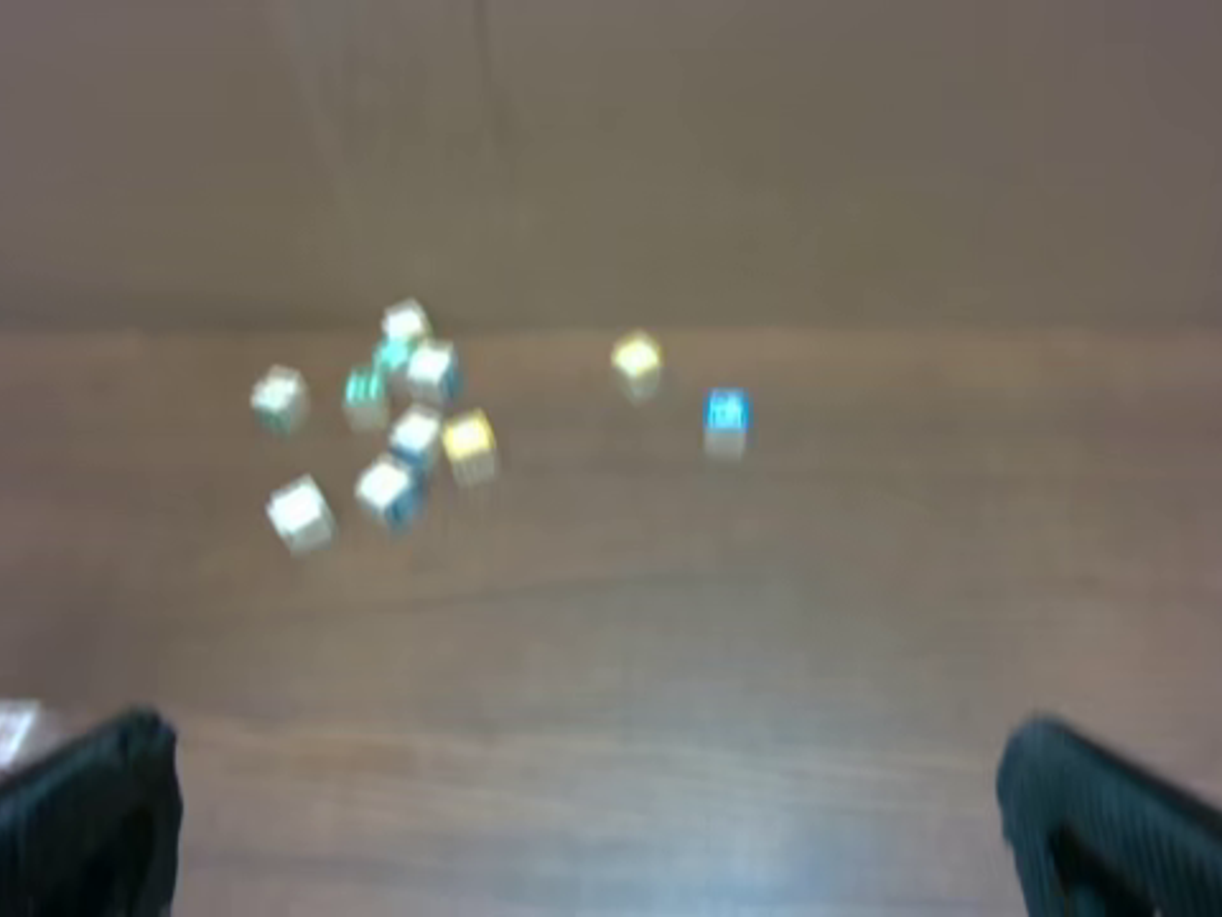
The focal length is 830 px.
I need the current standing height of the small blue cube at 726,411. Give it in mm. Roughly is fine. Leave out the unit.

27

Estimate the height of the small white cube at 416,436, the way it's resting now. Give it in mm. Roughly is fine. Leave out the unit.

34

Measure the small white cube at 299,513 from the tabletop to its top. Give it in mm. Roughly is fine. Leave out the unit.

32

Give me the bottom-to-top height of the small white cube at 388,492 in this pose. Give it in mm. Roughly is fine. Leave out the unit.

31

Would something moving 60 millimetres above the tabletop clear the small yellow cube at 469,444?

yes

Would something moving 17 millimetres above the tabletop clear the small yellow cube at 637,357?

no

